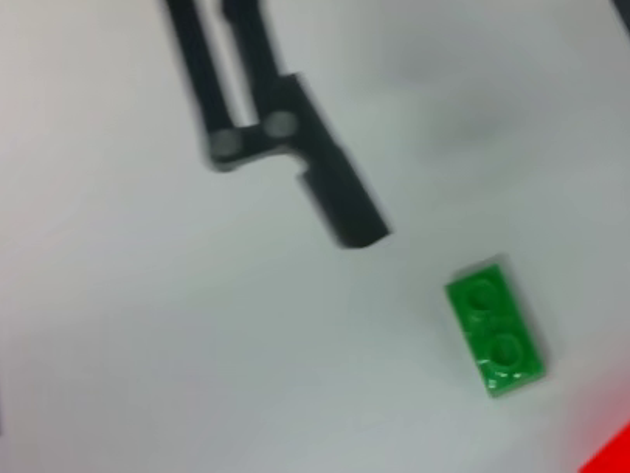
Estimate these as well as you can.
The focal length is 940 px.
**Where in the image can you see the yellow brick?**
I'd need a view that shows the yellow brick, and this one doesn't.

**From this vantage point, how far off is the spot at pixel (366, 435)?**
~24.9 centimeters.

